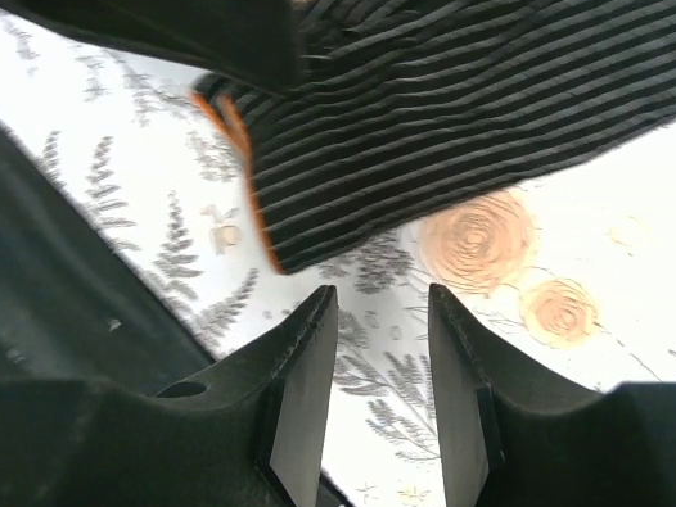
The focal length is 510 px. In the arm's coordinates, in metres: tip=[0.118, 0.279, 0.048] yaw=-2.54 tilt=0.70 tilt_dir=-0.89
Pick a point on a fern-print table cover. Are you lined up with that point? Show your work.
Fern-print table cover: pixel (640, 265)
Spot straight below the gripper: (389, 267)
Error right in the picture ≈ 0.089 m
Error up in the picture ≈ 0.002 m
Picture right, in the arm's axes = (cos(yaw), sin(yaw)) = (cos(-2.54), sin(-2.54)) = (-0.824, -0.566)
Picture up, in the arm's axes = (-sin(yaw), cos(yaw)) = (0.566, -0.824)
Move = error right × picture right + error up × picture up = 0.089 × (-0.824, -0.566) + 0.002 × (0.566, -0.824) = (-0.072, -0.052) m
New position = tip + move = (0.118, 0.279) + (-0.072, -0.052) = (0.046, 0.227) m
Distance to move = √((-0.072)² + (-0.052)²) = 0.089 m
Lined up (within 0.02 m)? 0.089 ≥ 0.02, so no
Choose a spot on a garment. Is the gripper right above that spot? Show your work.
Garment: pixel (486, 54)
Spot straight below the gripper: (389, 267)
Error right in the picture ≈ 0.032 m
Error up in the picture ≈ 0.074 m
Picture right, in the arm's axes = (cos(yaw), sin(yaw)) = (cos(-2.54), sin(-2.54)) = (-0.824, -0.566)
Picture up, in the arm's axes = (-sin(yaw), cos(yaw)) = (0.566, -0.824)
Move = error right × picture right + error up × picture up = 0.032 × (-0.824, -0.566) + 0.074 × (0.566, -0.824) = (0.016, -0.079) m
New position = tip + move = (0.118, 0.279) + (0.016, -0.079) = (0.134, 0.200) m
Distance to move = √(0.016² + (-0.079)²) = 0.081 m
Lined up (within 0.02 m)? 0.081 ≥ 0.02, so no
